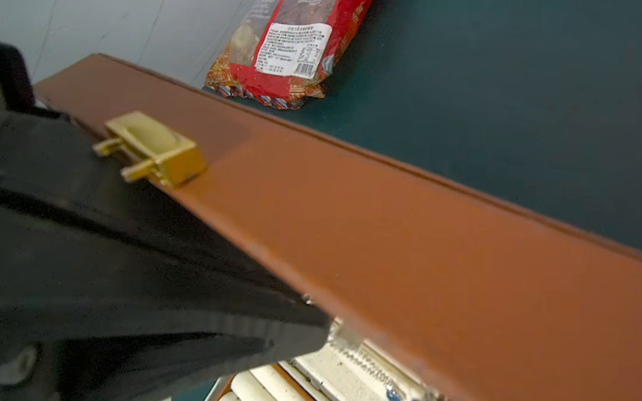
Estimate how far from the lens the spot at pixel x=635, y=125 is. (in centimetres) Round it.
roughly 25 centimetres
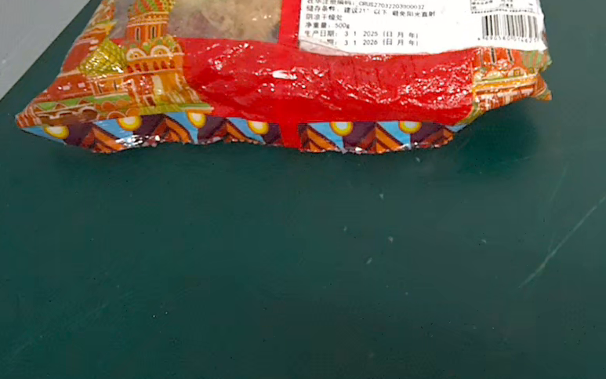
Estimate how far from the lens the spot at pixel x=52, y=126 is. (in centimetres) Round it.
roughly 24 centimetres
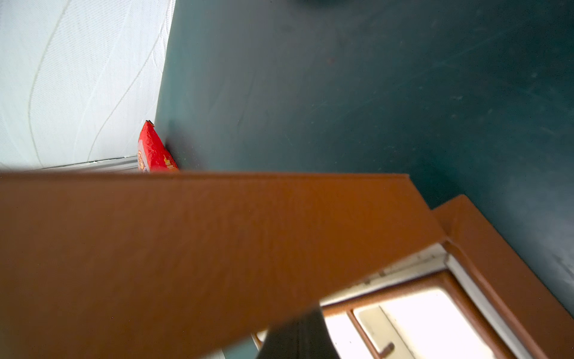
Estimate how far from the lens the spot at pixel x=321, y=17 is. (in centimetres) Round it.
roughly 16 centimetres
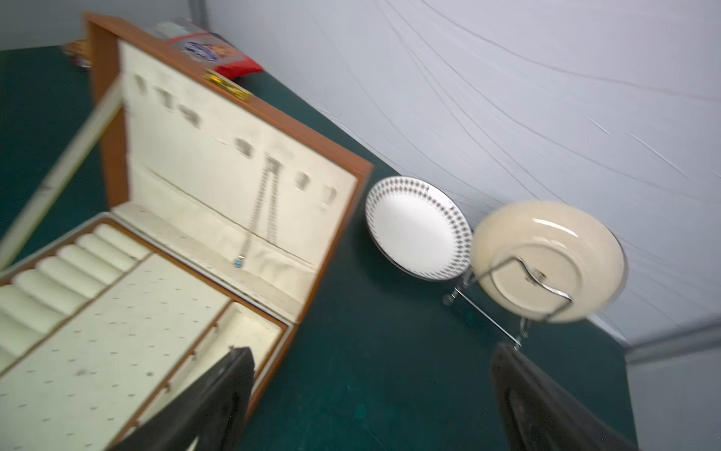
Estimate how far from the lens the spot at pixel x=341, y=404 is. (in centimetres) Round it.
roughly 29 centimetres
